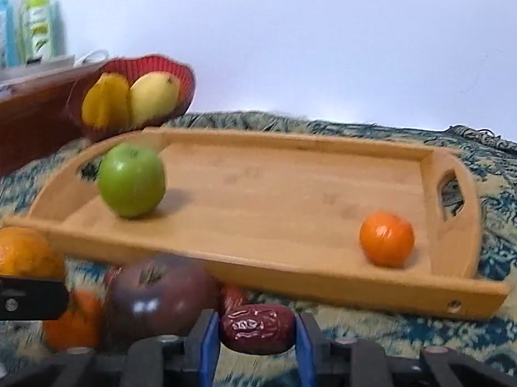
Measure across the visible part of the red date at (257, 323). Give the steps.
Real size ≈ 1.7 cm
Endpoints: (257, 304), (257, 354)
Size in the image = 354 - 304 = 50 px
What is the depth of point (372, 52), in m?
0.703
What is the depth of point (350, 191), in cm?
37.1
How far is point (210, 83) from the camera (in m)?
0.831
